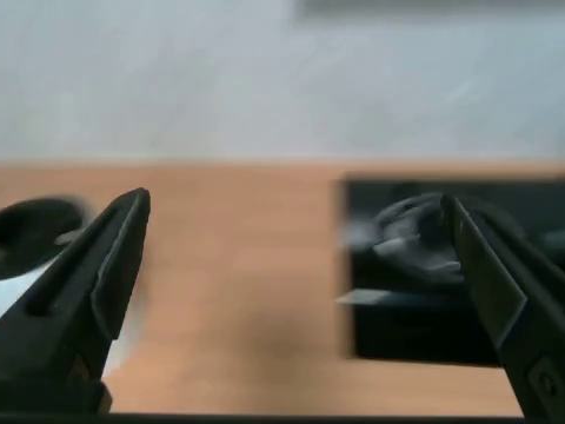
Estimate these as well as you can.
Query: Is the spot at pixel (441, 35) less than 20 inches out from the lens?
Result: no
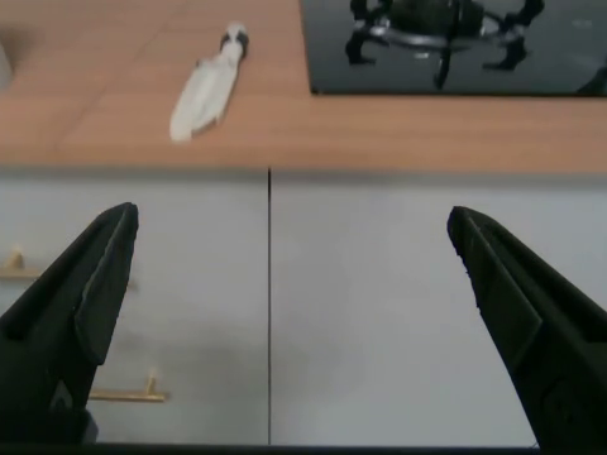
Query: Is the spot at pixel (103, 162) less than 6.5 inches out from the lens?
Result: no
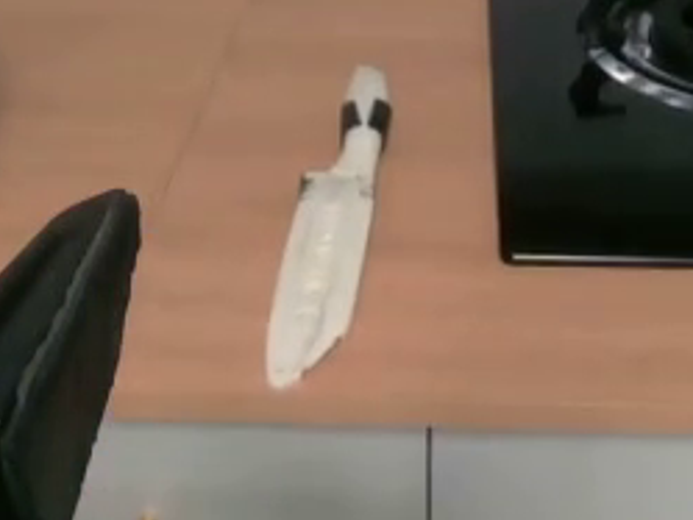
Query: Is the spot at pixel (688, 9) less than 36 inches out from the lens?
Result: yes
